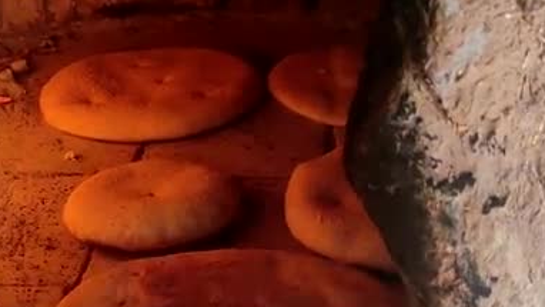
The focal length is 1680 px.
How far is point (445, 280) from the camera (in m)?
1.411
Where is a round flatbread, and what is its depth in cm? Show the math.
Pixel: (149, 94)
Endpoints: (40, 103), (260, 83)
Span in pixels = sqrt((260 - 40)^2 + (103 - 83)^2) = 221 px
Real span ≈ 25.8 cm
Distance = focal length * real span / span in pixels = 1680 * 25.8 / 221 = 196.1 cm
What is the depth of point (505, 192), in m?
1.399
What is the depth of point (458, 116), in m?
1.386
